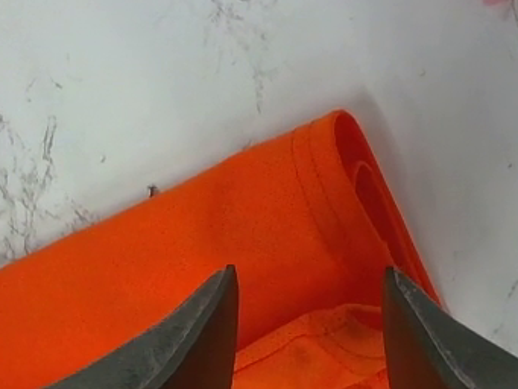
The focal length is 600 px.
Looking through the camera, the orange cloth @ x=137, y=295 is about 21 cm away.
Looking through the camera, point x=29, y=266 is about 24 cm away.
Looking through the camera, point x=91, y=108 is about 24 cm away.
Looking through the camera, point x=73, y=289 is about 23 cm away.
